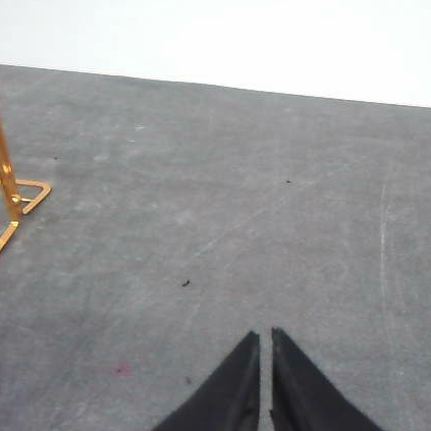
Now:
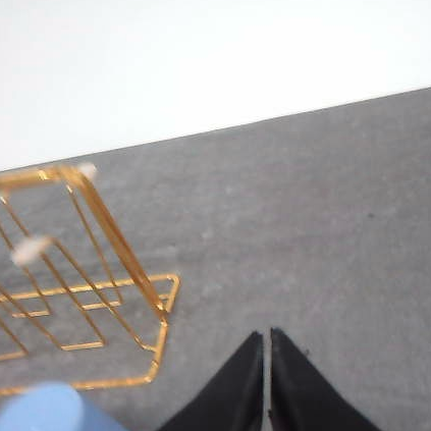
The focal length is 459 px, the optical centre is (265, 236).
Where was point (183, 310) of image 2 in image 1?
[45, 217]
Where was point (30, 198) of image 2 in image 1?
out of view
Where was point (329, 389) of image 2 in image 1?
on the gripper
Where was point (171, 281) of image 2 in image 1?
[40, 189]
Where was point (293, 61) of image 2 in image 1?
[242, 31]
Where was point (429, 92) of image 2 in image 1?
[363, 105]
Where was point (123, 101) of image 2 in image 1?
[44, 14]
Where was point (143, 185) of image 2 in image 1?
[38, 102]
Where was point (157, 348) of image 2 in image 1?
out of view
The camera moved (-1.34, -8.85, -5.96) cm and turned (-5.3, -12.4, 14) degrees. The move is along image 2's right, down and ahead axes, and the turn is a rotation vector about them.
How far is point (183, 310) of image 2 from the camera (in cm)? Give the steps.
Same point in image 1: (45, 217)
Lens distortion: small
Without the rotation = (45, 217) rotated by (5.3, 12.4, -14) degrees = (153, 216)
Parallax in y = 216 - 310 = -94 px
Pixels from centre = 216 - 236 = -20 px
Depth = (focal length * move down - pixels from centre * move ahead) / parallax = (459 * (-8.85) - (-20) * (-5.96)) / (-94) = (-4062.15 - 119.2) / (-94) = -4181.35 / (-94) = 44.5 cm
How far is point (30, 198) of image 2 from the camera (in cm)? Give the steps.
Same point in image 1: out of view, so can't triangulate
Depth ≈ 71.1 cm
